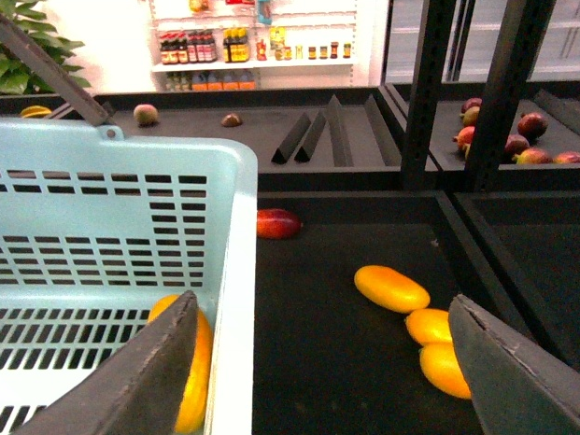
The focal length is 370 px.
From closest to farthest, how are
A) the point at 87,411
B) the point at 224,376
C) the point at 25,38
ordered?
1. the point at 87,411
2. the point at 224,376
3. the point at 25,38

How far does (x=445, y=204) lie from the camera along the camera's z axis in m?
0.771

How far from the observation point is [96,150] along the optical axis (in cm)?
31.7

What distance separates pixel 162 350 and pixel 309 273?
2.054 ft

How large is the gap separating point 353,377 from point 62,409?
0.513m

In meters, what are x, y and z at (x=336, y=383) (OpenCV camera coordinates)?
(0.065, 0.231, 0.513)

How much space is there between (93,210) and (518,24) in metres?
0.714

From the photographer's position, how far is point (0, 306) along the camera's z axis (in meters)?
0.411

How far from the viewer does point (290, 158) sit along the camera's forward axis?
3.505 ft

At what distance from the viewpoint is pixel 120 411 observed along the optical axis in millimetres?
64

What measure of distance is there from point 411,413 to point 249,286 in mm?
380

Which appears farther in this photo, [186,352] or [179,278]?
[179,278]

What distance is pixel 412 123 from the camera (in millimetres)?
751

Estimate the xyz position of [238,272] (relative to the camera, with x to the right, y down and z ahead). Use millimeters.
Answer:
(-31, 33, 224)

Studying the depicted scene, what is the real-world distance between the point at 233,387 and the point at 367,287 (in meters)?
0.476

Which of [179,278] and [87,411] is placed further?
[179,278]

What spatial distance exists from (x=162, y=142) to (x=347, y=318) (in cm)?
42.0

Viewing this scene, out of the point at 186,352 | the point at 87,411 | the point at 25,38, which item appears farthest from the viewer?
the point at 25,38

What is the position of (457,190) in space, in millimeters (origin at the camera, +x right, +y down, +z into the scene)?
(387, -62, 859)

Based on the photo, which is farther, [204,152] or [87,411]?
[204,152]

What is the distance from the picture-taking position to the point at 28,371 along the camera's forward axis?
0.369 m

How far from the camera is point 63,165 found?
0.322 meters

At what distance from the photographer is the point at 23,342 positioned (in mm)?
399
